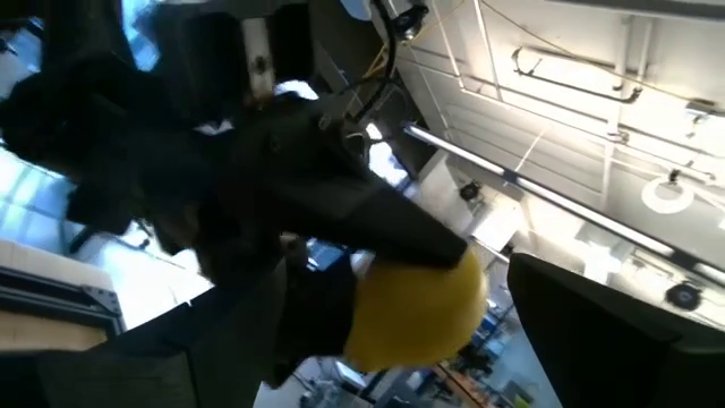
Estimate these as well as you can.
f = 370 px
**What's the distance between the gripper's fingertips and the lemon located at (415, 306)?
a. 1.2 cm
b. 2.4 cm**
a. 1.2 cm

